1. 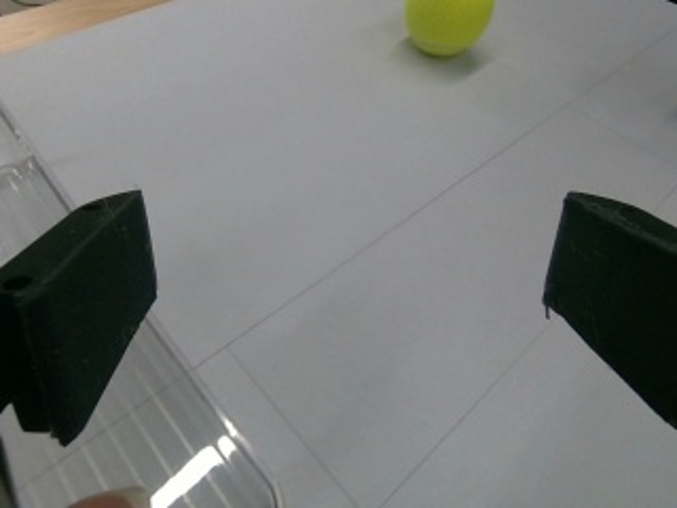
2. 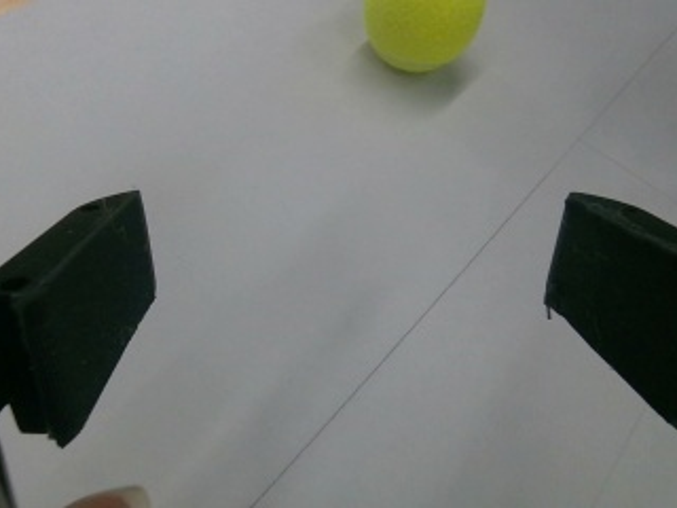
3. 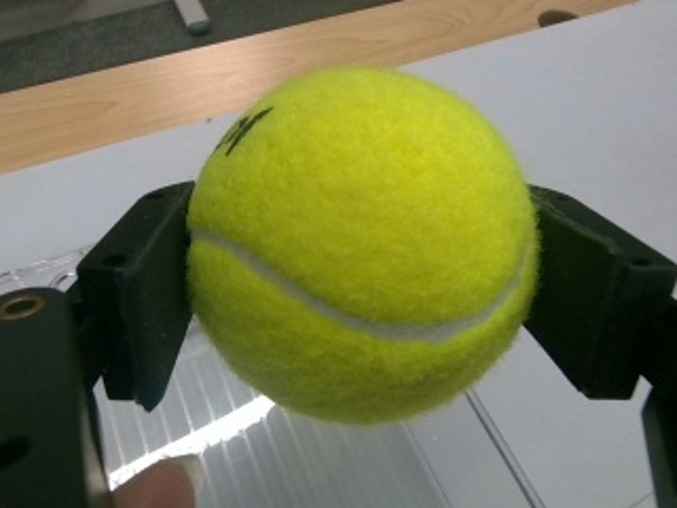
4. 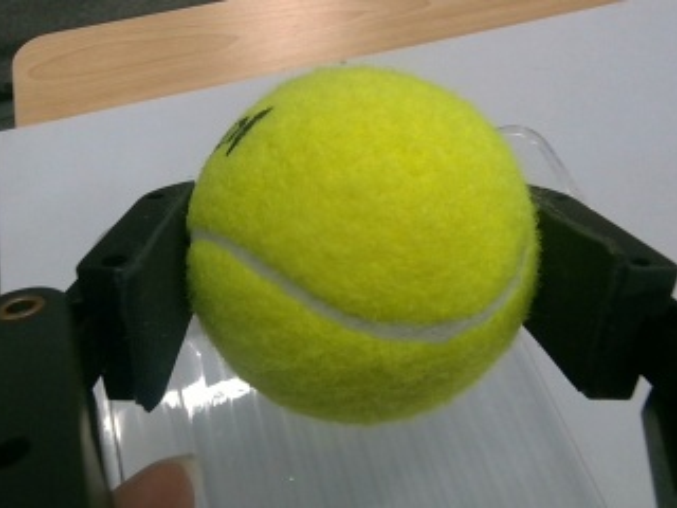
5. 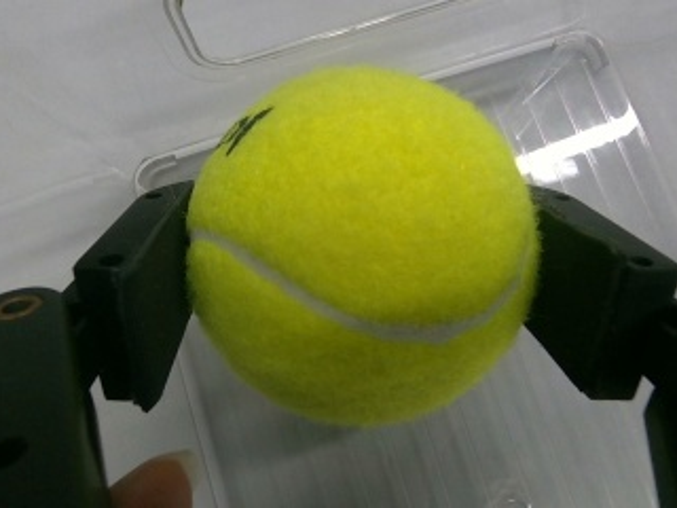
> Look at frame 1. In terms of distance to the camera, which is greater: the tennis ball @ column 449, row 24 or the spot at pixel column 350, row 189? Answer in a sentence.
The tennis ball @ column 449, row 24 is farther.
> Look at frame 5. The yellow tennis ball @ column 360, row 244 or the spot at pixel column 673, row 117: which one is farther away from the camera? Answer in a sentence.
The more distant is the spot at pixel column 673, row 117.
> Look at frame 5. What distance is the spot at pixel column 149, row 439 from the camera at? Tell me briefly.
Close to 4.8 inches.
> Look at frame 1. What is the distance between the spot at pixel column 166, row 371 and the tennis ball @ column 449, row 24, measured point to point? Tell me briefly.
11.8 inches or so.
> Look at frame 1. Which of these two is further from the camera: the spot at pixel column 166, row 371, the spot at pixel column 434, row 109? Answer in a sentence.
My answer is the spot at pixel column 434, row 109.
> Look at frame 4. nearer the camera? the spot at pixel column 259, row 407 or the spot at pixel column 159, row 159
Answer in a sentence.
The nearer one is the spot at pixel column 259, row 407.
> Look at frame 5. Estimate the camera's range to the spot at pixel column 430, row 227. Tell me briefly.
About 2.9 inches from the camera.
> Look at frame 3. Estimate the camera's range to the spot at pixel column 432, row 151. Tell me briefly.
3.0 inches or so.
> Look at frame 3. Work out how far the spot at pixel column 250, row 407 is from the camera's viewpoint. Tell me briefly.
Somewhere near 8.3 inches.
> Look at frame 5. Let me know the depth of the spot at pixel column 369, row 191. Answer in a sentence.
I'd say 2.9 inches.
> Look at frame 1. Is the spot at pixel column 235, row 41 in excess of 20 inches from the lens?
No
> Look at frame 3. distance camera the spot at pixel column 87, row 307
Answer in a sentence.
It's roughly 3.0 inches from the lens.
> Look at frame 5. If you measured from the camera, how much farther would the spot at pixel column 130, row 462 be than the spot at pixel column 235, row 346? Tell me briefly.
1.4 inches more distance.
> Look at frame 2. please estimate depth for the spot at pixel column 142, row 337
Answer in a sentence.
The camera is 7.2 inches from the spot at pixel column 142, row 337.
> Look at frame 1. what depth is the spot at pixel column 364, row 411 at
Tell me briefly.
Approximately 7.7 inches.
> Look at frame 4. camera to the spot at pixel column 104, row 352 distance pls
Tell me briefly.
3.1 inches, roughly.
